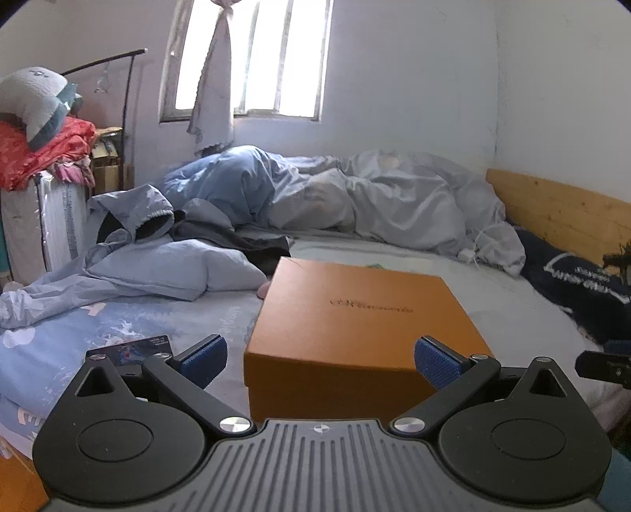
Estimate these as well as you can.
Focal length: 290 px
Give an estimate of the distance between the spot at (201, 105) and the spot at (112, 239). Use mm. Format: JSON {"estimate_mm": 929}
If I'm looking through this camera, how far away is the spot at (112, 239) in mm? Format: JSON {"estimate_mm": 563}
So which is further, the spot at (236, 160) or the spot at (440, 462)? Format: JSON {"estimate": "spot at (236, 160)"}
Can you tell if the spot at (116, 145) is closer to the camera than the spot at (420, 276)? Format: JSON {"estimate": false}
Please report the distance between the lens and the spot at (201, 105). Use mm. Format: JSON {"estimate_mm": 1157}
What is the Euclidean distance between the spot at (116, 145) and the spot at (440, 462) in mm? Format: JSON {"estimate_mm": 1691}
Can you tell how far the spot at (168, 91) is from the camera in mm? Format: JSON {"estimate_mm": 1213}
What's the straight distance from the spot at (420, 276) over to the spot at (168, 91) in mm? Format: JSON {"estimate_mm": 1581}
